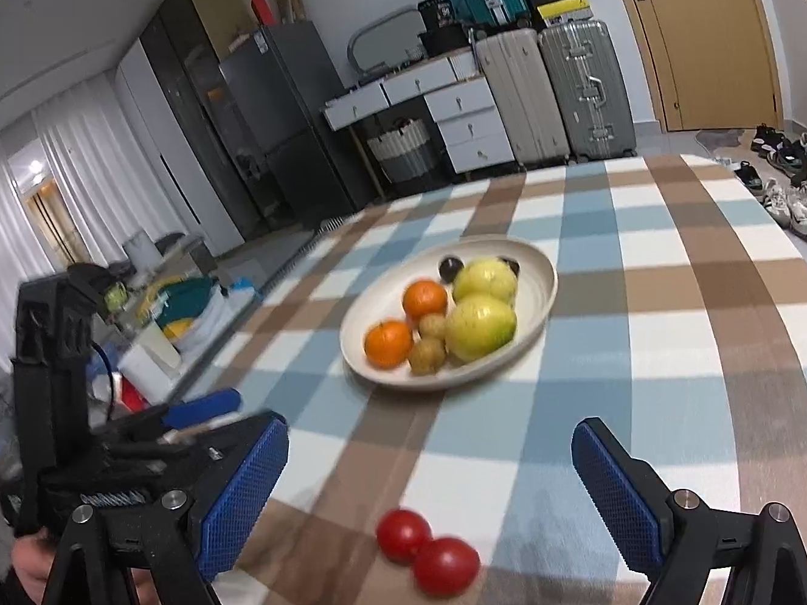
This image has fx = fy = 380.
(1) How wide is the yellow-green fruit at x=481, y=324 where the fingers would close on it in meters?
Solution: approx. 0.053 meters
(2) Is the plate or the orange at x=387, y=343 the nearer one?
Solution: the orange
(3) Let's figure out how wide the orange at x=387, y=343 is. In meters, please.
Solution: approx. 0.042 meters
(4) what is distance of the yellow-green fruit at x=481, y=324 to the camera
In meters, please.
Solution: approx. 0.257 meters
